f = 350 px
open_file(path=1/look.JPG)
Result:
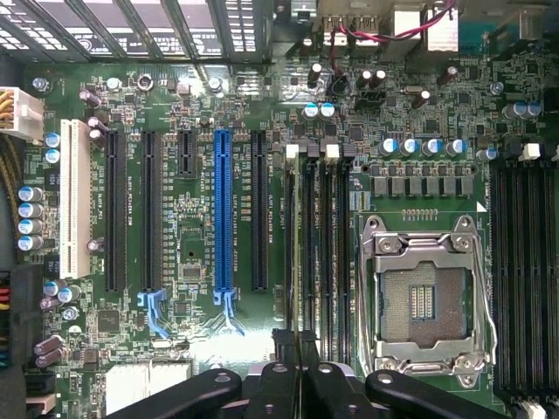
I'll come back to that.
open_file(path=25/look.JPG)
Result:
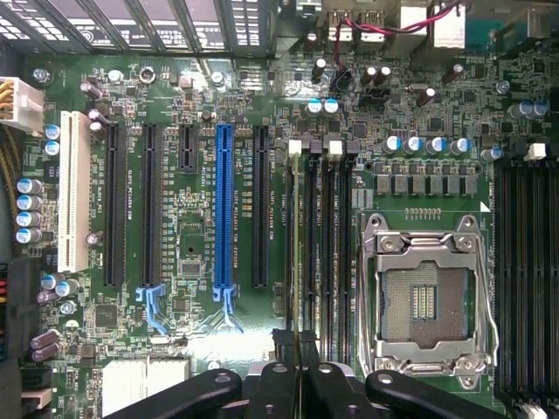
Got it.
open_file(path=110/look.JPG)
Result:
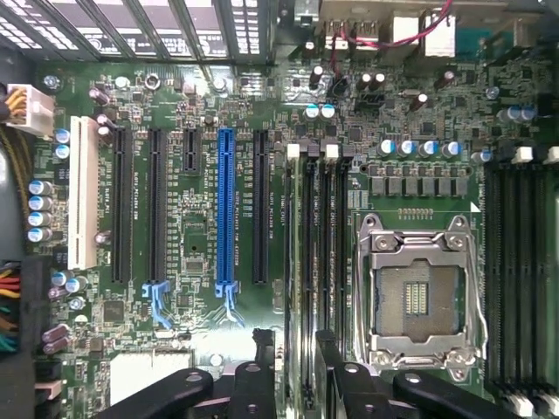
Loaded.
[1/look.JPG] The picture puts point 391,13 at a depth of 7.1 inches.
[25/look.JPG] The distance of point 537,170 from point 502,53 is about 2.9 inches.
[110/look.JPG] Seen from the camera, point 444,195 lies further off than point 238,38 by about 1.1 inches.
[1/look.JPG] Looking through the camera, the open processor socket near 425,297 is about 7.9 inches away.
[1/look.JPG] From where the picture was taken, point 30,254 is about 7.6 inches away.
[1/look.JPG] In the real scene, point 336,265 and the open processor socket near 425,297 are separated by 2.2 inches, point to point.
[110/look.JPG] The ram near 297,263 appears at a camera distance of 8.1 inches.
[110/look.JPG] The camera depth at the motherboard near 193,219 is 8.1 inches.
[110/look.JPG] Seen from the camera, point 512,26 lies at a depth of 7.6 inches.
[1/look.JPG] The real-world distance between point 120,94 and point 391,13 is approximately 6.2 inches.
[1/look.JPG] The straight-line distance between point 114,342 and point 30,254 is 2.7 inches.
